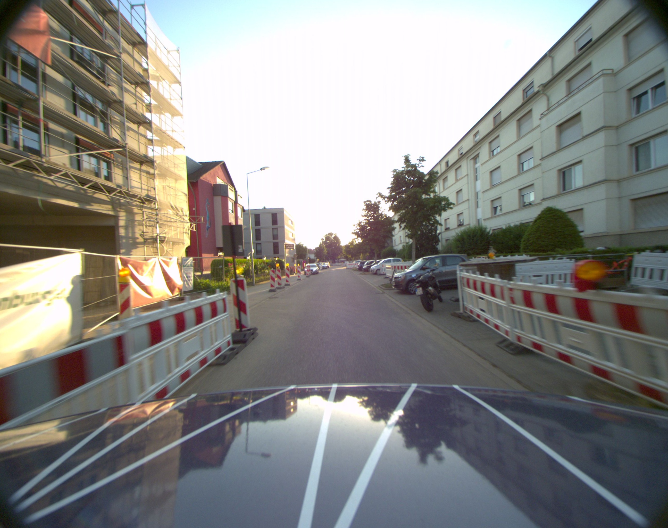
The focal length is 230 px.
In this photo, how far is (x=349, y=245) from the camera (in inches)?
2671

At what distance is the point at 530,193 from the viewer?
1966cm

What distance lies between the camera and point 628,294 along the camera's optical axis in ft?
23.2

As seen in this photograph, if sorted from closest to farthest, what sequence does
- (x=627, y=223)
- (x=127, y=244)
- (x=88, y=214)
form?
(x=88, y=214) < (x=127, y=244) < (x=627, y=223)

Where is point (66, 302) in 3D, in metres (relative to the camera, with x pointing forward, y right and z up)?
(4.31, -4.94, -0.65)

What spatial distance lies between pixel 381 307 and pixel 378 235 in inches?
670

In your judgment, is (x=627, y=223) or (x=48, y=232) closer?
(x=48, y=232)

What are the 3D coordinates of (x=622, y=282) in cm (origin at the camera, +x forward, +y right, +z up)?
(840, 1029, -56)

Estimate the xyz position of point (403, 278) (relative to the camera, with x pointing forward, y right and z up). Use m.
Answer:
(9.99, 2.89, -0.52)

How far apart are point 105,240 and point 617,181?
2851 centimetres

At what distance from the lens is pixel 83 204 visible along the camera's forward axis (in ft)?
32.4

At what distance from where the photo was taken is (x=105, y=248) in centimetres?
1255

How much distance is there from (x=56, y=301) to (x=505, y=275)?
942cm

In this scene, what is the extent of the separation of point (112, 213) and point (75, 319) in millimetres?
9375

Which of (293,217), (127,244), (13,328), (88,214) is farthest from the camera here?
(293,217)

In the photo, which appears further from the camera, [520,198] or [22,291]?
[520,198]

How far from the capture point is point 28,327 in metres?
3.57

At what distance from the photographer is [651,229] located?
12.0 meters

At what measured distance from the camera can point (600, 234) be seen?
13731 millimetres

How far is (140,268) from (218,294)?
458cm

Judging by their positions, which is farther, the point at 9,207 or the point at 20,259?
the point at 9,207

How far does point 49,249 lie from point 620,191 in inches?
1211

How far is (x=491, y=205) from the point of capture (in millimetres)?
24409
